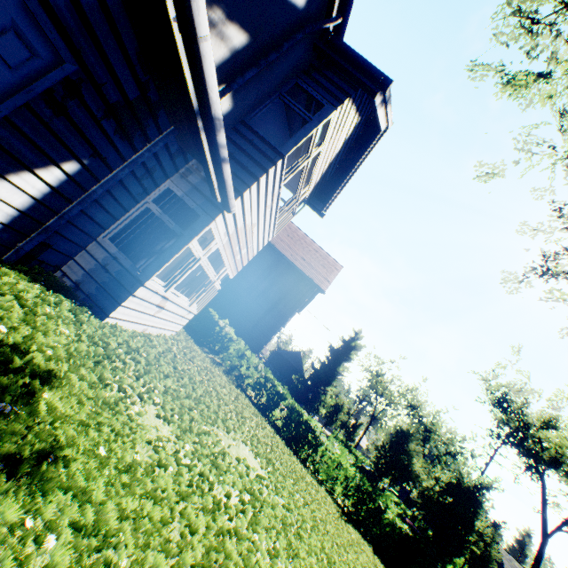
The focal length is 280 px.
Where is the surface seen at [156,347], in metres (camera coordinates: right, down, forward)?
(-2.77, 1.38, 6.17)

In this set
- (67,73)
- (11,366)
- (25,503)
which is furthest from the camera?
(67,73)

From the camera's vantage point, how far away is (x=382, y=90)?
539 cm

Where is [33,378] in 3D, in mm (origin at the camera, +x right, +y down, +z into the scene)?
(-2105, 794, 2385)

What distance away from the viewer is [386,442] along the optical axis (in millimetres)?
21906

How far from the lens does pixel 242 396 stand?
11.4 m

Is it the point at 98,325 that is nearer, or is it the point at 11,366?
the point at 11,366

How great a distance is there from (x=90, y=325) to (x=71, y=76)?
117 inches

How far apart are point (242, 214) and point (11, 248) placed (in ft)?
11.9

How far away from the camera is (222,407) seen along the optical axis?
290 inches

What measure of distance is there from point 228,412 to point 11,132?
6960mm

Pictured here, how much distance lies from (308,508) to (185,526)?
19.4 feet

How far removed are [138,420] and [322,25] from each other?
6995 millimetres

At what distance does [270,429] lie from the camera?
11.2 metres

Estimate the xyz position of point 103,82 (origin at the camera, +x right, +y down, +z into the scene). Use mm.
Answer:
(-2015, -2252, 3168)

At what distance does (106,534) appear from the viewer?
1.99 meters

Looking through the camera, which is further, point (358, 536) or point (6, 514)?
point (358, 536)

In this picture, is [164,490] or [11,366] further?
[164,490]

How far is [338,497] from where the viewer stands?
13141 mm

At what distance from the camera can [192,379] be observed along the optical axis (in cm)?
685

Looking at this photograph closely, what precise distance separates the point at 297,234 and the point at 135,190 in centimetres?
1907

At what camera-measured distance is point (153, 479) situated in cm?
289

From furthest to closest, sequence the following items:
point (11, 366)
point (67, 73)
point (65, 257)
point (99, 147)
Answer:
point (65, 257), point (99, 147), point (67, 73), point (11, 366)
